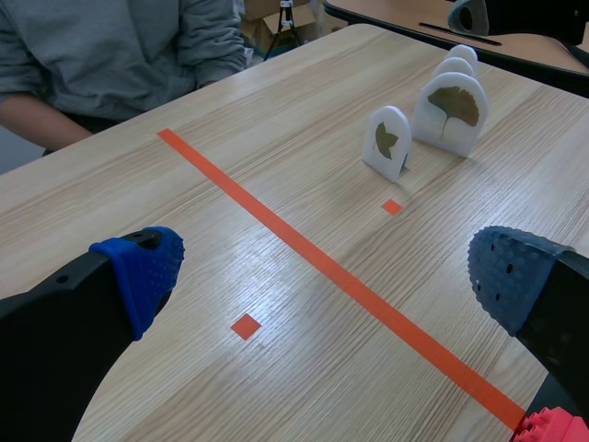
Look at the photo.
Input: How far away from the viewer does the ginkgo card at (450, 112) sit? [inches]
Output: 18.1 in
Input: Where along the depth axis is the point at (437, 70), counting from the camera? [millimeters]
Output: 487 mm
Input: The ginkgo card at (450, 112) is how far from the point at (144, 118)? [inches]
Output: 17.3 in
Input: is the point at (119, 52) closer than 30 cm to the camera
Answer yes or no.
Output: No
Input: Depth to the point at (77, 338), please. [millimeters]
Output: 73 mm
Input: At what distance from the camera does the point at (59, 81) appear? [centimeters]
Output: 69.2 cm
